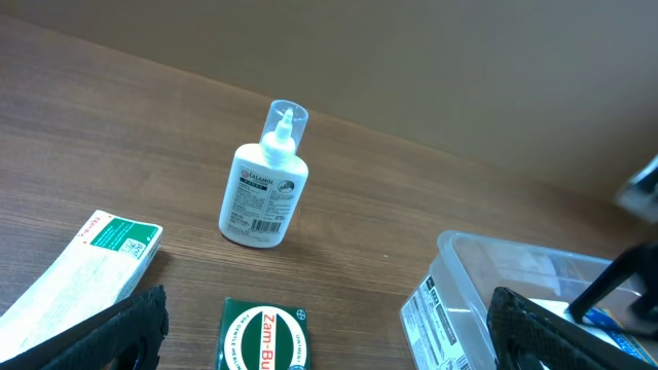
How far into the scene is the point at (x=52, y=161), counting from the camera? 30 cm
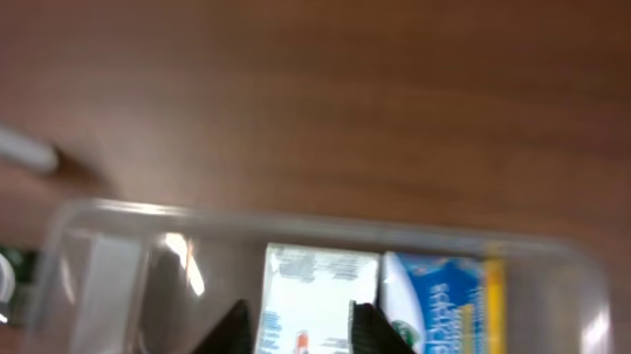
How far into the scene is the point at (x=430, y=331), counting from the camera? 25 cm
